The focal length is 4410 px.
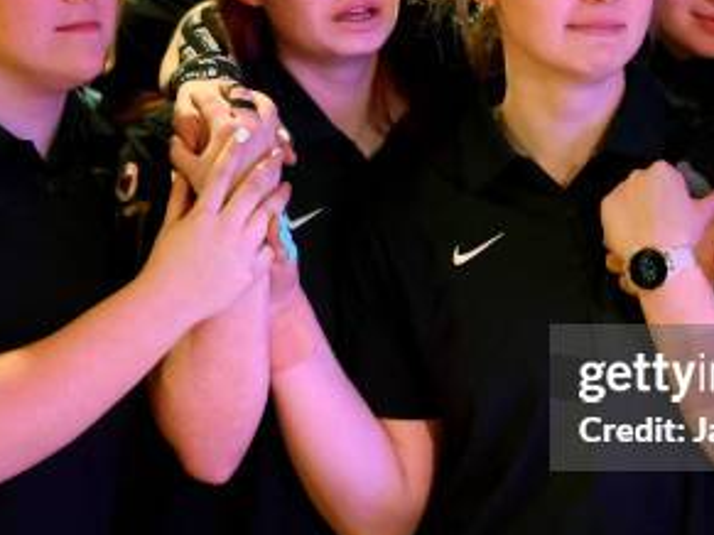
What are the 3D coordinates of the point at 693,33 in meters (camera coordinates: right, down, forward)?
(0.41, -0.29, 5.43)

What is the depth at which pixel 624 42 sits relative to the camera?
195 inches

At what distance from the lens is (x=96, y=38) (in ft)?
16.4

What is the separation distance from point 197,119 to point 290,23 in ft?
1.14

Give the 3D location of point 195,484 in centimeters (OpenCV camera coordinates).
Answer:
(-19, 26, 521)

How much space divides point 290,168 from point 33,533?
60 cm

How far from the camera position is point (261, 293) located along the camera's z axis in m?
4.86

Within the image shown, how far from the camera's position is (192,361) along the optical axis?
4.92m

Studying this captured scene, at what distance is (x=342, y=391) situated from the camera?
16.3 feet

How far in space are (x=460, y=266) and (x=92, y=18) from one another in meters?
0.50

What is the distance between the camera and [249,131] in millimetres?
4829

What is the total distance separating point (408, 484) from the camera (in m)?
5.06

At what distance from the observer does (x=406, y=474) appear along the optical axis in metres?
5.06

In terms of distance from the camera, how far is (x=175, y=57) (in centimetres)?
533

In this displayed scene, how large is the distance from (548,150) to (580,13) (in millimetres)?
204

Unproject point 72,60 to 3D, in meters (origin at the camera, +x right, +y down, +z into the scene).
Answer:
(-0.32, -0.23, 4.97)

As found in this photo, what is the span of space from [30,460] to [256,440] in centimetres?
51

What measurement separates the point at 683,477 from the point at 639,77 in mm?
535
